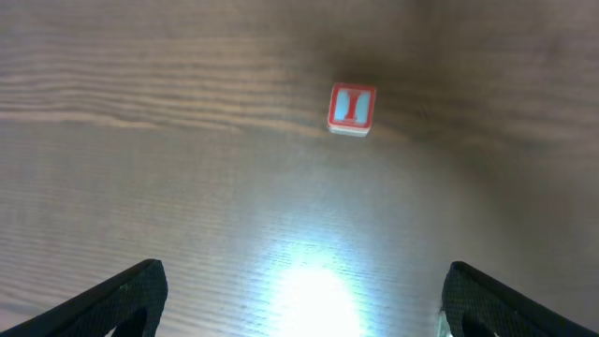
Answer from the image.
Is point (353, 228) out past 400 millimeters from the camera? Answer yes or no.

no

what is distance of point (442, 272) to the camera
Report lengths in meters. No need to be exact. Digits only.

0.23

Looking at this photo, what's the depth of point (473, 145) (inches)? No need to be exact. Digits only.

9

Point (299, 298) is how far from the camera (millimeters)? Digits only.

250

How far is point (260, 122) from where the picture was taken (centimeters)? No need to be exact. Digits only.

26

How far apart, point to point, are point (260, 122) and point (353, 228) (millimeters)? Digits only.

117

